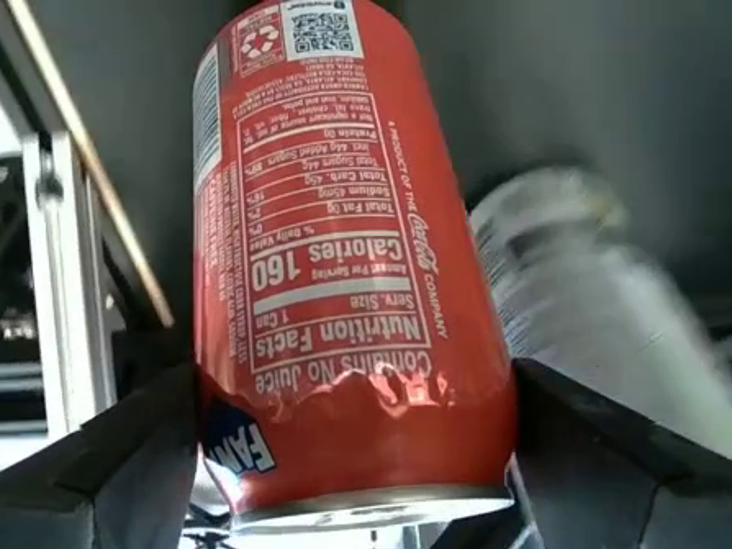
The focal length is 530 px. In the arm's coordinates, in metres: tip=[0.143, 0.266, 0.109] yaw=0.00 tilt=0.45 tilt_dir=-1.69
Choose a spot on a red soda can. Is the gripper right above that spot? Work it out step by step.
Red soda can: pixel (329, 246)
Spot straight below the gripper: (341, 388)
Gap right in the picture ≈ -0.005 m
Gap up in the picture ≈ 0.032 m
Picture right, in the arm's axes = (cos(yaw), sin(yaw)) = (cos(0.00), sin(0.00)) = (1.000, 0.000)
Picture up, in the arm's axes = (-sin(yaw), cos(yaw)) = (0.000, 1.000)
Move = gap right × picture right + gap up × picture up = -0.005 × (1.000, 0.000) + 0.032 × (0.000, 1.000) = (-0.005, 0.032) m
Target = tip + move = (0.143, 0.266) + (-0.005, 0.032) = (0.138, 0.298) m
Distance to move = √((-0.005)² + 0.032²) = 0.032 m
Lined up (within 0.02 m)? 0.032 ≥ 0.02, so no
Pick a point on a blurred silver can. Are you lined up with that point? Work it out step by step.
Blurred silver can: pixel (610, 312)
Spot straight below the gripper: (341, 388)
Gap right in the picture ≈ 0.076 m
Gap up in the picture ≈ -0.018 m, after correcting for the viewing angle (in raw pixels, the point is above the landing spot)
Picture right, in the arm's axes = (cos(yaw), sin(yaw)) = (cos(0.00), sin(0.00)) = (1.000, 0.000)
Picture up, in the arm's axes = (-sin(yaw), cos(yaw)) = (0.000, 1.000)
Move = gap right × picture right + gap up × picture up = 0.076 × (1.000, 0.000) + (-0.018) × (0.000, 1.000) = (0.076, -0.018) m
Target = tip + move = (0.143, 0.266) + (0.076, -0.018) = (0.219, 0.248) m
Distance to move = √(0.076² + (-0.018)²) = 0.078 m
Lined up (within 0.02 m)? 0.078 ≥ 0.02, so no
